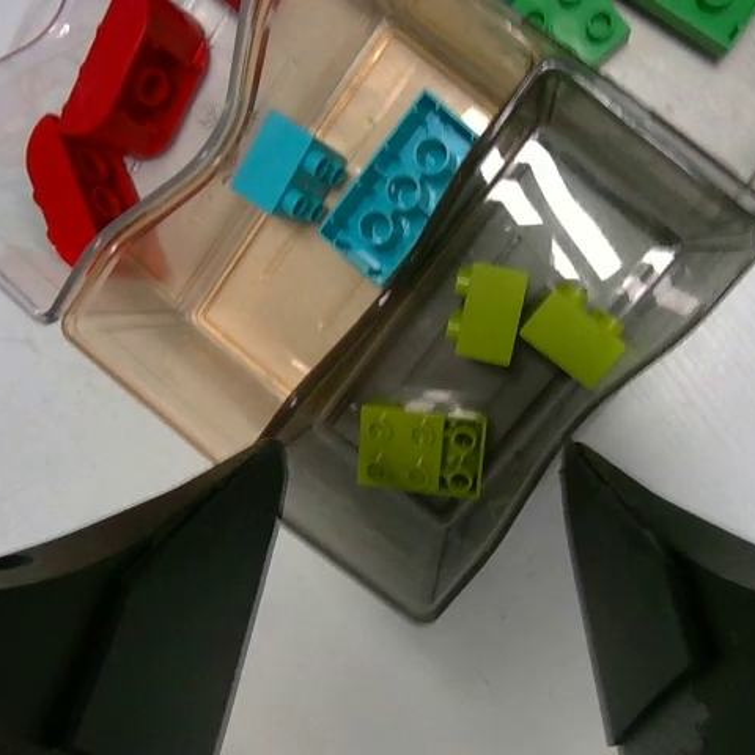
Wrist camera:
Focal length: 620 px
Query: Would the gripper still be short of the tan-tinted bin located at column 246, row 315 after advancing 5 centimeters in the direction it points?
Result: yep
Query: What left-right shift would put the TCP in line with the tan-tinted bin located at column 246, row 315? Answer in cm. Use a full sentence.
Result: To line the gripper up with the tan-tinted bin located at column 246, row 315, it needs to move 8.1 centimeters to the left.
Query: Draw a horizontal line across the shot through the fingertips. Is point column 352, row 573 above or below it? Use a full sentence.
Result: In the shot, point column 352, row 573 is below the fingertips.
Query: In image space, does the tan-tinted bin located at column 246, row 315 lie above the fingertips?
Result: Yep.
